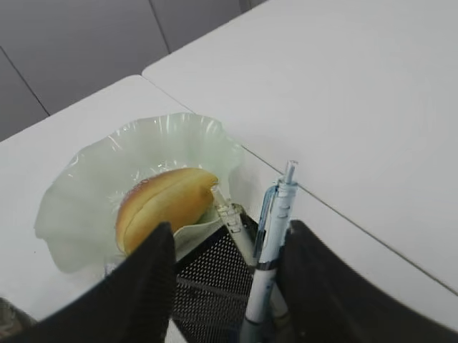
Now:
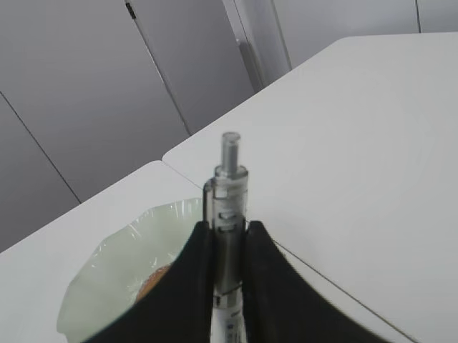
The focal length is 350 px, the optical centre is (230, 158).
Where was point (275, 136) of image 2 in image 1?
[266, 56]
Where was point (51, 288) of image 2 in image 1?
[25, 196]
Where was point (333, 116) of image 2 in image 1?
[329, 39]
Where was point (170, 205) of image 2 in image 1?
[154, 119]
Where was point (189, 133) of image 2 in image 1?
[168, 51]
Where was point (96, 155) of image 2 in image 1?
[66, 65]
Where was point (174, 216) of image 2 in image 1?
[158, 130]
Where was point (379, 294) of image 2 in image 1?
[364, 214]
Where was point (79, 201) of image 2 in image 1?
[47, 113]
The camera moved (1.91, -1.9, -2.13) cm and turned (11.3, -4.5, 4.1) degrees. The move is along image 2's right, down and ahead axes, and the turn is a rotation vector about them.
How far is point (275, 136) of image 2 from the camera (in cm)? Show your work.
Match in image 1: (266, 56)
Lens distortion: small
With the camera's turn undone = (266, 56) rotated by (-11.3, 4.5, -4.1) degrees = (287, 124)
Parallax in x = 287 − 275 = 12 px
Pixels from centre = 287 − 230 = 57 px
Depth = (focal length × move right − pixels from centre × move ahead) ÷ parallax = (350 × 1.91 − 57 × (-2.13)) ÷ 12 = (668.5 − (-121.41)) ÷ 12 = 789.91 ÷ 12 = 65.8 cm
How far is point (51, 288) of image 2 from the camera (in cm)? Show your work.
Match in image 1: (25, 196)
Lens distortion: small
With the camera's turn undone = (25, 196) rotated by (-11.3, 4.5, -4.1) degrees = (58, 279)
Parallax in y = 279 − 288 = -9 px, too small to triangulate
Estimated depth ≈ 51.2 cm
